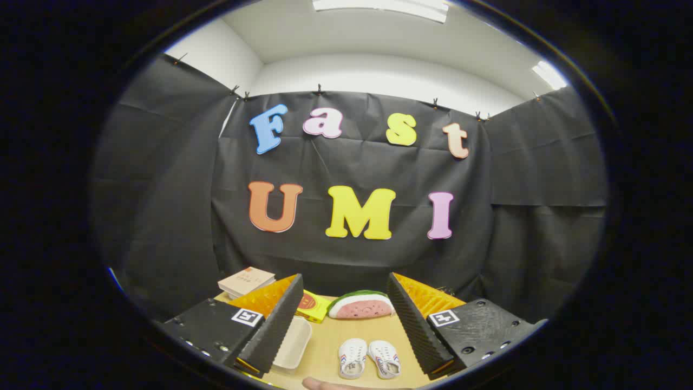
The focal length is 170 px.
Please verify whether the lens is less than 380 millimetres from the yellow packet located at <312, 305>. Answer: No
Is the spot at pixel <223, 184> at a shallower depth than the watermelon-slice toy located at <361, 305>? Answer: No
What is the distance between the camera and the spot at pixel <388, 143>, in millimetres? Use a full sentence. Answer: From where the picture was taken, the spot at pixel <388, 143> is about 912 millimetres away.
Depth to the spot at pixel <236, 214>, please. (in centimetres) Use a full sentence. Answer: In this image, the depth of the spot at pixel <236, 214> is roughly 84.6 centimetres.
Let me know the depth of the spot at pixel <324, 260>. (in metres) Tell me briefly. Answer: The spot at pixel <324, 260> sits 0.847 metres from the camera.
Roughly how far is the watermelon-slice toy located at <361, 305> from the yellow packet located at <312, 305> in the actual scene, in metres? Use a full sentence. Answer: The real-world distance between the watermelon-slice toy located at <361, 305> and the yellow packet located at <312, 305> is approximately 0.206 metres.
